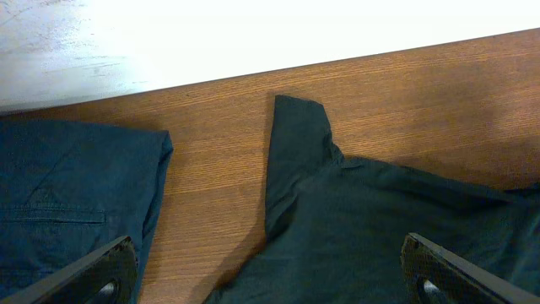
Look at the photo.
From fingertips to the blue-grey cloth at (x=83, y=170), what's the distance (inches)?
12.3in
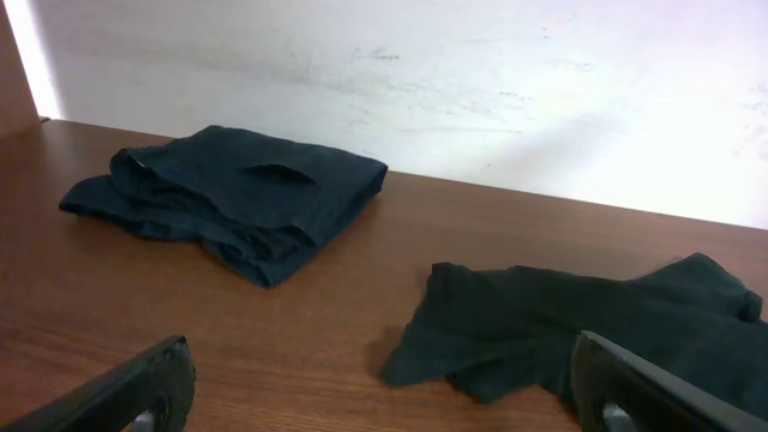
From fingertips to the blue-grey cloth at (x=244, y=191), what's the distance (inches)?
14.7in
